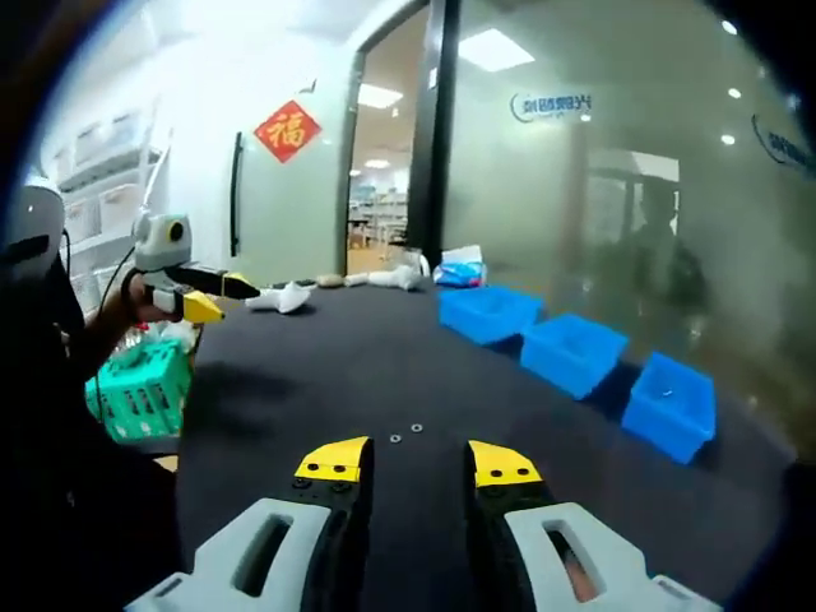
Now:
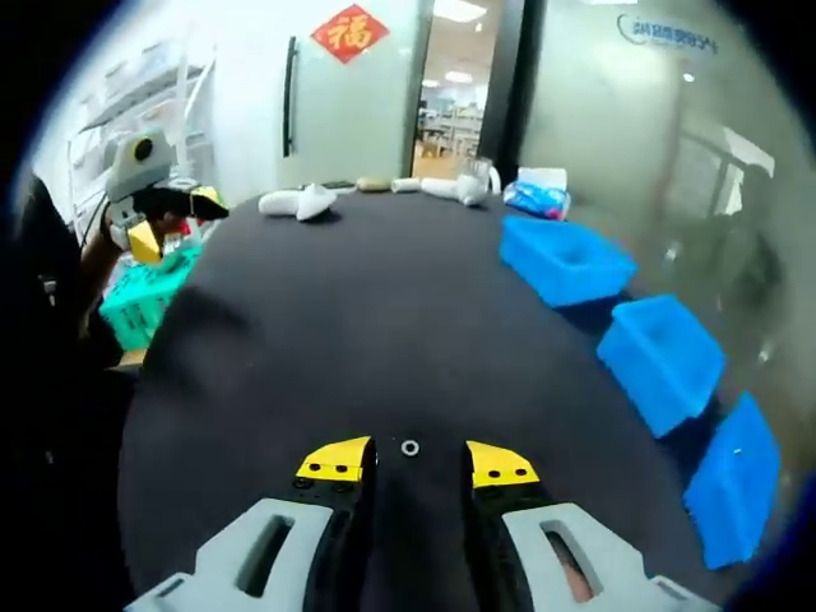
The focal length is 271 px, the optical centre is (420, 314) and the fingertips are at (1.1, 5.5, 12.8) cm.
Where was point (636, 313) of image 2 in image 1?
[544, 330]
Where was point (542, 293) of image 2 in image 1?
[476, 339]
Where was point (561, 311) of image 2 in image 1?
[492, 347]
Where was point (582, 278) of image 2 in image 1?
[503, 320]
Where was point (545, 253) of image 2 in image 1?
[473, 310]
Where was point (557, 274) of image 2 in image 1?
[485, 322]
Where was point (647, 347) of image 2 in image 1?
[558, 349]
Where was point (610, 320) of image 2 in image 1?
[522, 339]
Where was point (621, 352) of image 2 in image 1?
[538, 357]
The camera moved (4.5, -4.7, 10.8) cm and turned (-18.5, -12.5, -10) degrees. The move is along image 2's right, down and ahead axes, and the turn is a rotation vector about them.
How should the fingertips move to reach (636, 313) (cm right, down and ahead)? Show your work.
In image 1: (544, 330)
Lens distortion: too large to triangulate
Depth by eye ≈ 20.1 cm
Right of the camera ≈ 21.0 cm
Down from the camera ≈ -0.2 cm
Offset = (right, down, depth) − fingertips = (21.0, -0.2, 20.1) − (1.1, 5.5, 12.8) = (19.9, -5.7, 7.3) cm
Between the fingers? no
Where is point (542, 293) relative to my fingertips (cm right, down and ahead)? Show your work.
In image 1: (476, 339)
Lens distortion: small
Corrected for the turn = (476, 339) rotated by (18.5, 12.5, 10) degrees = (546, 265)
Parallax in y = 265 − 293 = -28 px
Pixels from centre = 265 − 314 = -49 px
Depth = (focal length × move down − pixels from centre × move ahead) / parallax = (271 × (-4.7) − (-49) × 10.8) / (-28) = (-1273.7 − (-529.2)) / (-28) = -744.5 / (-28) = 26.6 cm
Right of the camera ≈ 12.9 cm
Down from the camera ≈ -2.2 cm
Offset = (right, down, depth) − fingertips = (12.9, -2.2, 26.6) − (1.1, 5.5, 12.8) = (11.8, -7.7, 13.8) cm
Between the fingers? no
